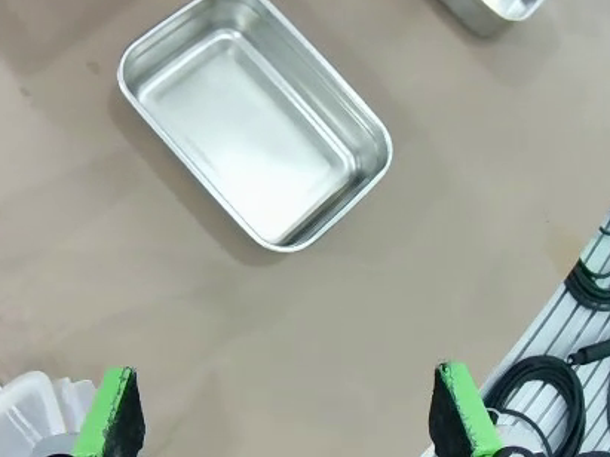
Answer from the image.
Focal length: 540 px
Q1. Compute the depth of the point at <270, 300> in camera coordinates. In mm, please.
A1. 399mm

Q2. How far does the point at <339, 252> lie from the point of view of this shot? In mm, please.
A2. 418mm

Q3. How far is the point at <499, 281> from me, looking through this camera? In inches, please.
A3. 17.8in

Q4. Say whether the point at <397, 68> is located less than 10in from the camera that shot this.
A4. no

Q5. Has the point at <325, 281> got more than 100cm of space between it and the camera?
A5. no

